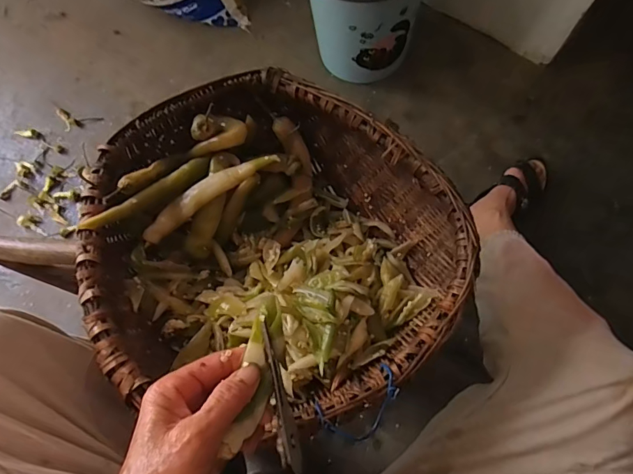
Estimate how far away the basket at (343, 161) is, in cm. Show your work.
Edges: (77, 248), (479, 248)
True size: about 42.5 cm
Size in pixels = 479 - 77 = 402 px
Focal length: about 430 px
Depth = focal length * true size / size in pixels = 430 * 42.5 / 402 = 45.5 cm
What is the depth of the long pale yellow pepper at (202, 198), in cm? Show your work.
Edges: (143, 239), (269, 155)
True size: about 16.1 cm
Size in pixels = sqrt((269 - 143)^2 + (239 - 155)^2) = 151 px
Depth = focal length * true size / size in pixels = 430 * 16.1 / 151 = 45.8 cm
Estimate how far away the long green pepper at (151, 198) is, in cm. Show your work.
Edges: (77, 230), (207, 156)
True size: about 15.4 cm
Size in pixels = sqrt((207 - 77)^2 + (230 - 156)^2) = 150 px
Depth = focal length * true size / size in pixels = 430 * 15.4 / 150 = 44.1 cm
